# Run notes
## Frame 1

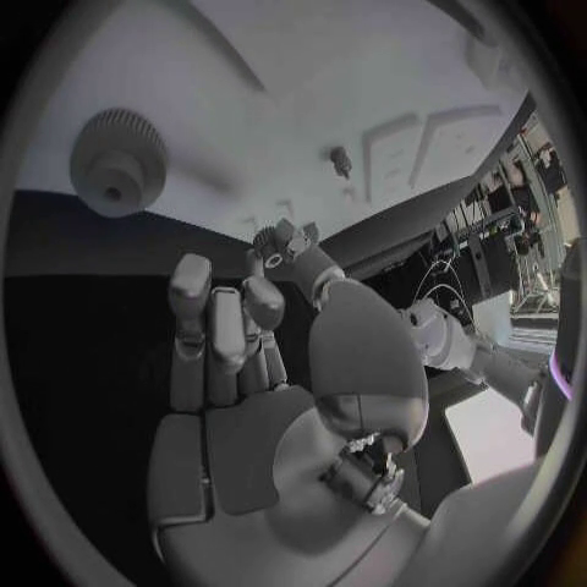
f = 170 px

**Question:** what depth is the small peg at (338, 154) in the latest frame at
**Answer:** 10.8 cm

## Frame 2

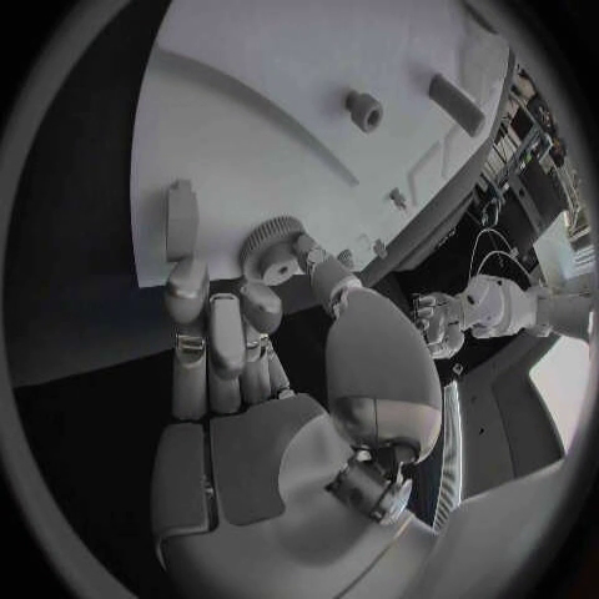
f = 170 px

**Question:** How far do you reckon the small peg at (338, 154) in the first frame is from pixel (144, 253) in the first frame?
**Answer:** 21.3 cm

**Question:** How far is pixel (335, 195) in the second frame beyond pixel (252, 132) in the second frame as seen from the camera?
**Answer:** 6.3 cm

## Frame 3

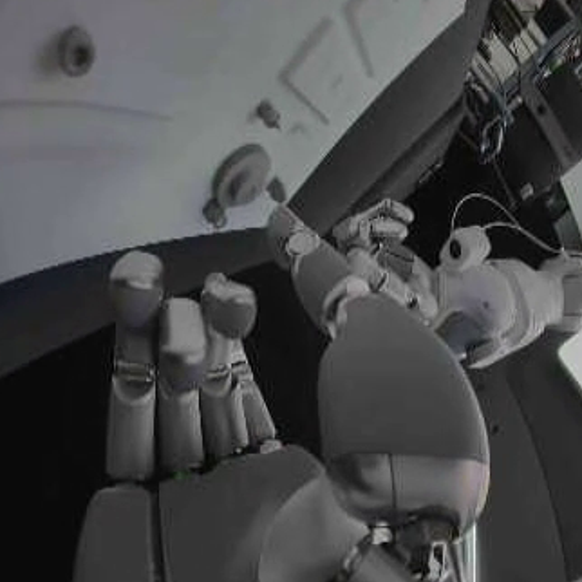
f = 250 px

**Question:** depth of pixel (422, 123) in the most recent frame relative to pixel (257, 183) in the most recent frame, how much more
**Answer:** 28.6 cm

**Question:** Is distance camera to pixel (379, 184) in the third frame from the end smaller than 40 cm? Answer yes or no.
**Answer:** Yes

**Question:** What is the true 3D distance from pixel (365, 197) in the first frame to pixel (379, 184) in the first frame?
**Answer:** 3.1 cm

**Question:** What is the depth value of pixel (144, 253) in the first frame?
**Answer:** 14.4 cm

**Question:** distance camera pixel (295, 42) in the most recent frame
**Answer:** 13.7 cm

